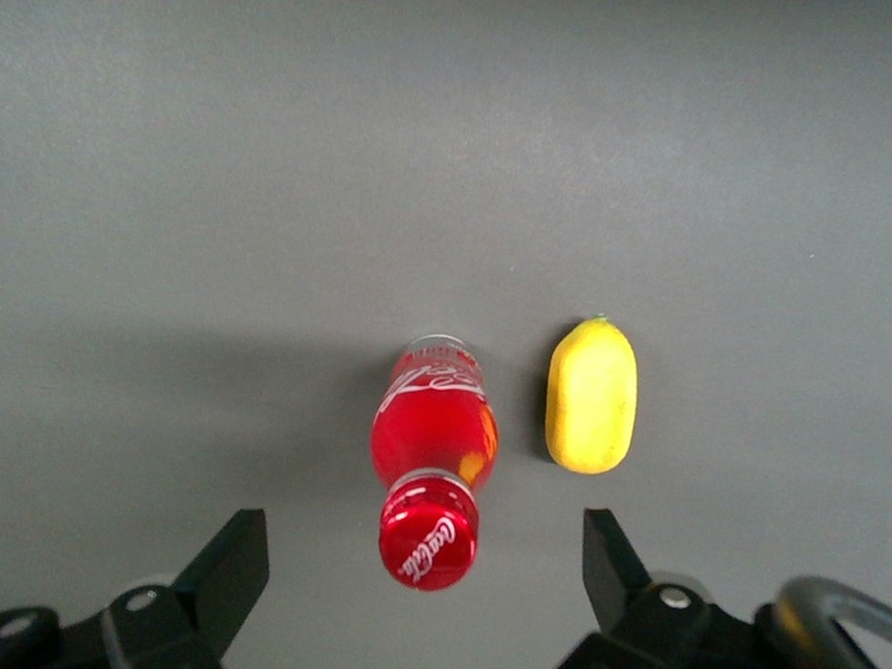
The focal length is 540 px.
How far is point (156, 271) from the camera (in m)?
0.31
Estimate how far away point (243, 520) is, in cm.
13.2
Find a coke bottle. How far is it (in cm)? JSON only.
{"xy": [431, 446], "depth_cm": 17.8}
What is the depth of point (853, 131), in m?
0.30
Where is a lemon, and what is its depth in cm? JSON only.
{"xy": [591, 393], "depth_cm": 27.6}
